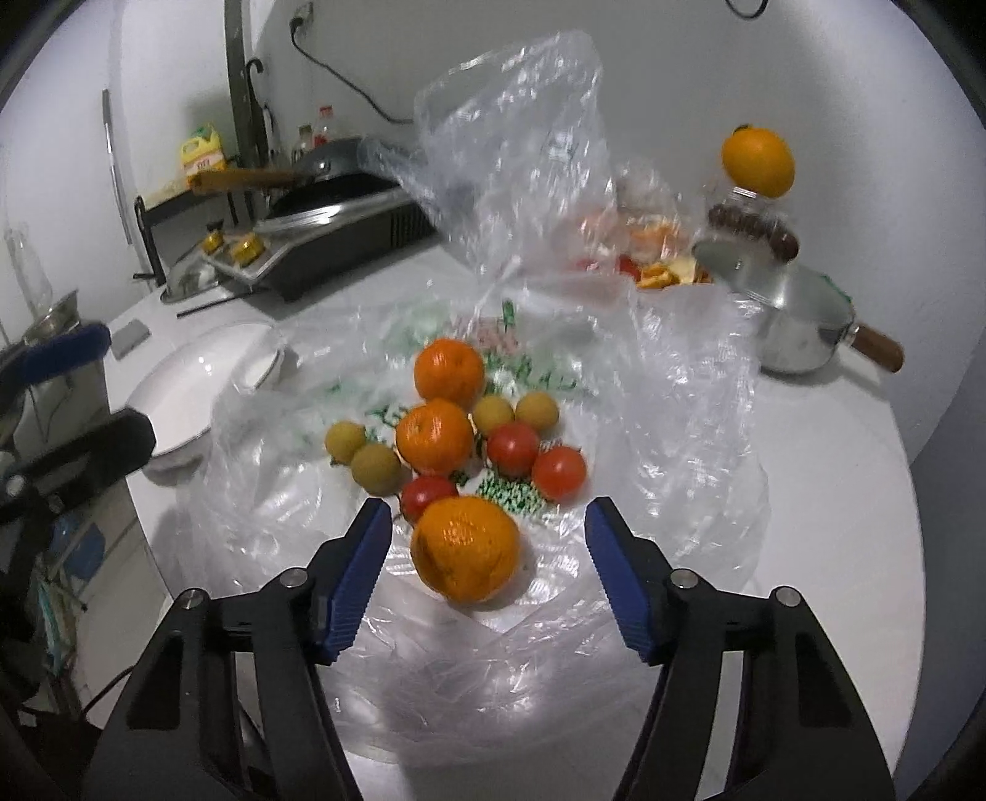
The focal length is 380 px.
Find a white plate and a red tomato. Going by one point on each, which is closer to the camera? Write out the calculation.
White plate: pixel (179, 390), depth ≈ 27.7 cm
Red tomato: pixel (511, 446), depth ≈ 19.3 cm
Comparison: 19.3 < 27.7
Closer to the camera: red tomato
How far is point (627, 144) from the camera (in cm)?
46.2
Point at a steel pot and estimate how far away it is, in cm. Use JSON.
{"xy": [802, 304], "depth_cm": 23.0}
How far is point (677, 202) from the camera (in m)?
0.36
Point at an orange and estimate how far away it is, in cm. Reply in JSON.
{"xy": [463, 540], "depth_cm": 13.5}
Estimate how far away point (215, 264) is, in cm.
41.2
